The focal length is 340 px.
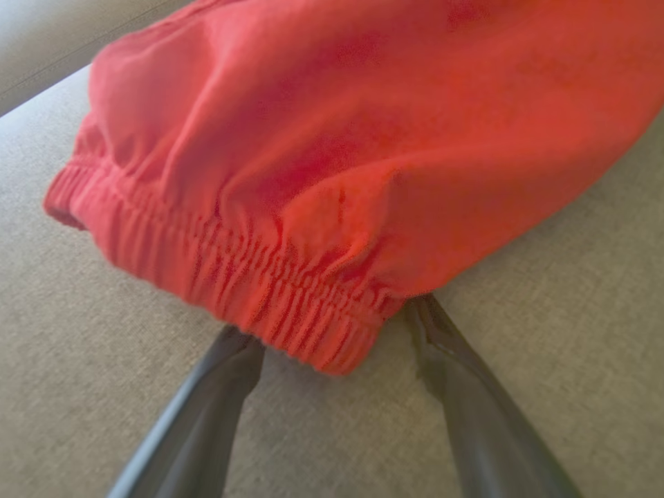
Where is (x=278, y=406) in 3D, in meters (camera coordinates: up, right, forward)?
(-0.041, -0.014, 0.089)

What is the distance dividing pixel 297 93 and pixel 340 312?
0.05 metres

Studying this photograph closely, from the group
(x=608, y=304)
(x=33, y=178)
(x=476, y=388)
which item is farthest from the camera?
(x=33, y=178)

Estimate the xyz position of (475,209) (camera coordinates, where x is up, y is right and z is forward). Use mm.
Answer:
(10, 36, 84)

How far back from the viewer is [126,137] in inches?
3.07

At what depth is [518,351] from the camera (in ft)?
0.30

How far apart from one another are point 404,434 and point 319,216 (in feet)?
0.19

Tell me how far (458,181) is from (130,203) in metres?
0.07

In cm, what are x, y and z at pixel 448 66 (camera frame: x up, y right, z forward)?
(5.0, 3.2, 9.2)

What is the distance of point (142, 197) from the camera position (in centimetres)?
7.5

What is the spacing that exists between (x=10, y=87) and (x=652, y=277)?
54.3cm

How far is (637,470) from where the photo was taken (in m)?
0.08

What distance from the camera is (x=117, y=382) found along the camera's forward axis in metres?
0.10

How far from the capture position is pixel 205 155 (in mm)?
73

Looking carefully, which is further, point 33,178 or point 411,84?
point 33,178

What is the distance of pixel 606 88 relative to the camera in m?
0.10

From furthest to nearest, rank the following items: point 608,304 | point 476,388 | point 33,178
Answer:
point 33,178 > point 608,304 > point 476,388

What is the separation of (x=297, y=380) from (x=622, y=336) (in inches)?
3.55

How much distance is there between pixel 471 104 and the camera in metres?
0.09

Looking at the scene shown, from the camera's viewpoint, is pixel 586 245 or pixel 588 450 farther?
pixel 586 245

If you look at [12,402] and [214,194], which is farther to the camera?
[12,402]

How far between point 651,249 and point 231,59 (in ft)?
0.44

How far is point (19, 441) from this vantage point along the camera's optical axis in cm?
9.0
